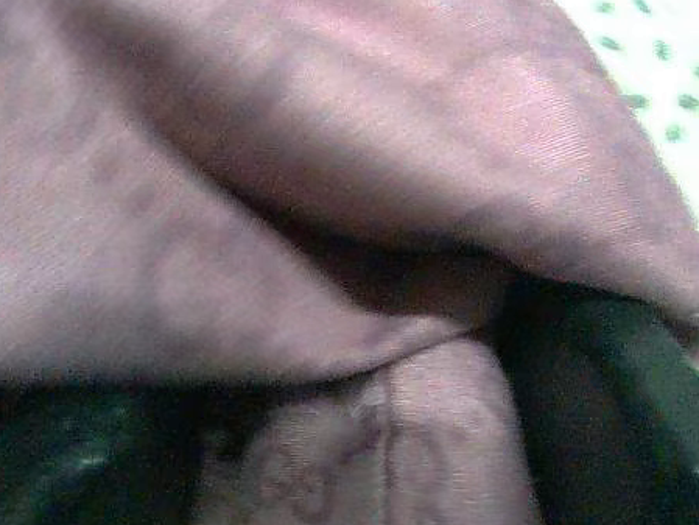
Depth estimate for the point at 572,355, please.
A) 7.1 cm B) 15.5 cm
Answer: A
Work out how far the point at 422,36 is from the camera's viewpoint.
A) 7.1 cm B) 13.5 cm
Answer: A
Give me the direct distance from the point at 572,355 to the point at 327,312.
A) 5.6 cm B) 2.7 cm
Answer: B
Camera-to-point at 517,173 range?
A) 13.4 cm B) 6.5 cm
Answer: B
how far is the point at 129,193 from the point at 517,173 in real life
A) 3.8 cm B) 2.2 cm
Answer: A
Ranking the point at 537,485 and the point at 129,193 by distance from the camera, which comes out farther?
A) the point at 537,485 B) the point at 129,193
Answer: A
